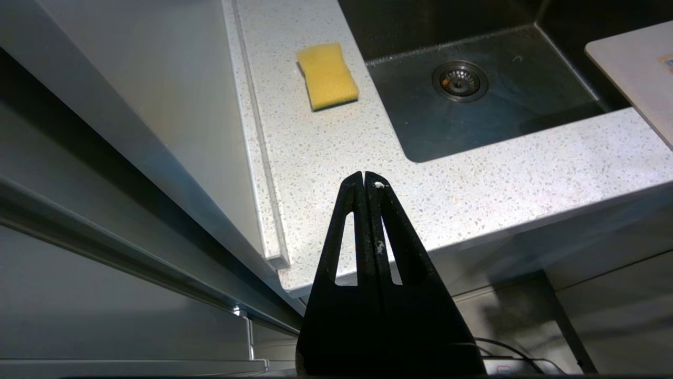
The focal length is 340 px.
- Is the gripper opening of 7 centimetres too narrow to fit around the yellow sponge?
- no
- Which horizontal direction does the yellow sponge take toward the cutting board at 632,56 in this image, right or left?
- right
